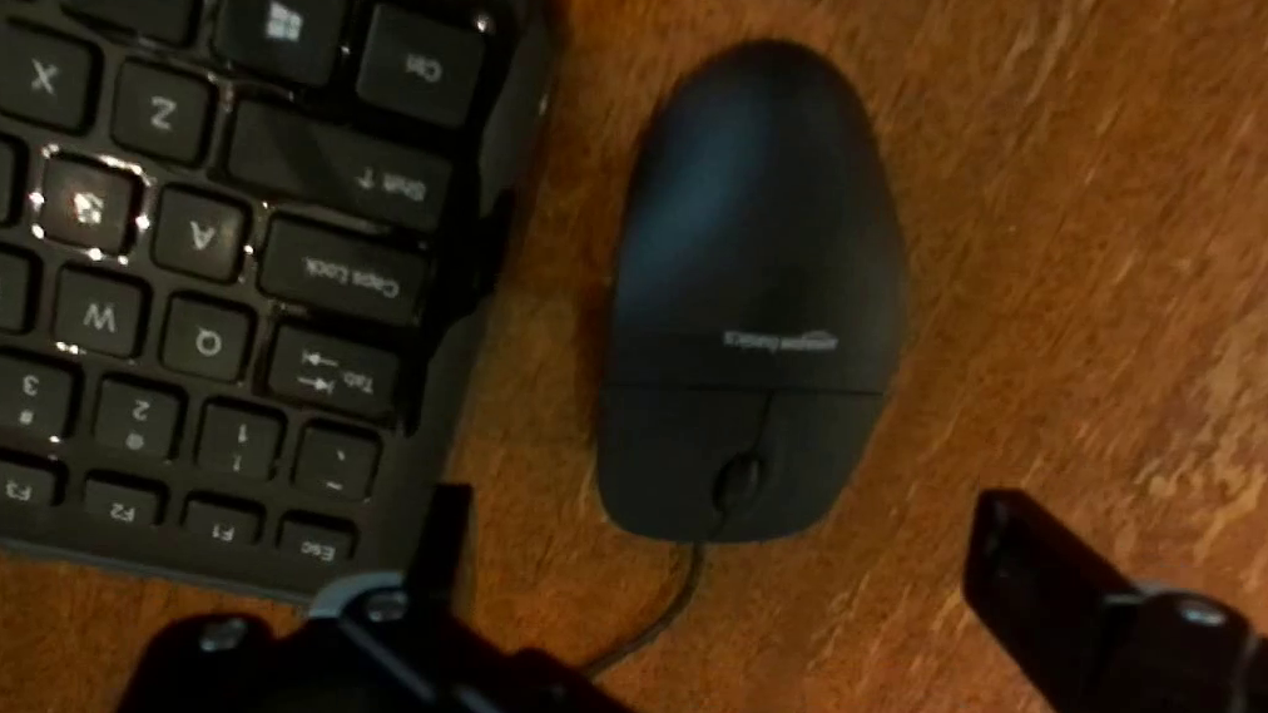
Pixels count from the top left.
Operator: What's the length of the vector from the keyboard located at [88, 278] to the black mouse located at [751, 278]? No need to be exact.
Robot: roughly 5 inches
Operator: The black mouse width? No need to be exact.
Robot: roughly 2 inches
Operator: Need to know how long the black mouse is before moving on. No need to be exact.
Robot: roughly 4 inches
